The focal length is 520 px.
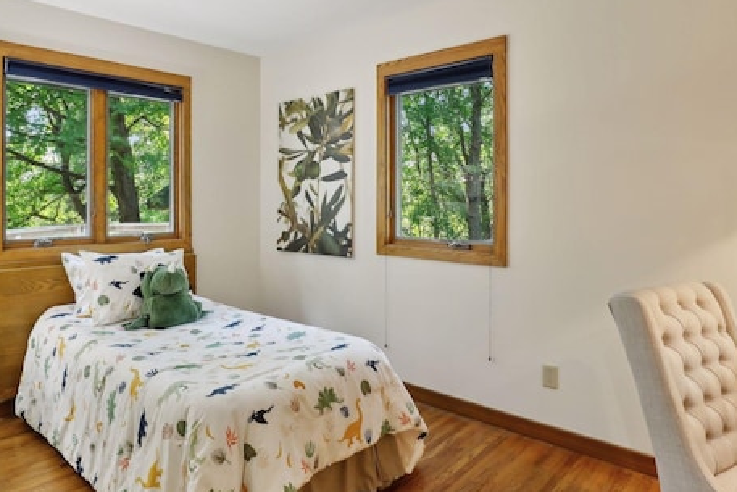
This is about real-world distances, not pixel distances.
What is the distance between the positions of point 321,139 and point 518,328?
184cm

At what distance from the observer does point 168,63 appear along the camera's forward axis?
139 inches

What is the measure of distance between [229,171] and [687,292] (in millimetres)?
3108

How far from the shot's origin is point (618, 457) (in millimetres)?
2592

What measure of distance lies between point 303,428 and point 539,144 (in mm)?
1823

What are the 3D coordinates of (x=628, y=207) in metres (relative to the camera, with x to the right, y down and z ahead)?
(1.19, -0.18, 2.51)

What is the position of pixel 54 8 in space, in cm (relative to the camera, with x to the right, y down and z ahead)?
(-189, -142, 295)

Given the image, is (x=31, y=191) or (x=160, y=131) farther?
(x=160, y=131)

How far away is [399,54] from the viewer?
3.25 meters

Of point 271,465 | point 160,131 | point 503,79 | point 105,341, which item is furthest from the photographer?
point 160,131

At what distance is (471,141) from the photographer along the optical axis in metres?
3.08

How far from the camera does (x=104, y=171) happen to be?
10.7 feet

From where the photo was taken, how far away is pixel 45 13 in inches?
115

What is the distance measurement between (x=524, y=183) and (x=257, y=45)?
2.28 m

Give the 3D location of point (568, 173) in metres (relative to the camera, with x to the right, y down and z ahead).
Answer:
(0.99, -0.36, 2.66)

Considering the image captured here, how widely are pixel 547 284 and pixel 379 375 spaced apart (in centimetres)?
105

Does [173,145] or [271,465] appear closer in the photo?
[271,465]

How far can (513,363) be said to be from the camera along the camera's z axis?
290 centimetres

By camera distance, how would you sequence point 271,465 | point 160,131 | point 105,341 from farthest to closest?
point 160,131
point 105,341
point 271,465

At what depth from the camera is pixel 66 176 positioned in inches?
124

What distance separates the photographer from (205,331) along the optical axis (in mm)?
2635

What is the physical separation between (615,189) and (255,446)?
6.42ft

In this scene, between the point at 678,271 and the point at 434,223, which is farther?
the point at 434,223
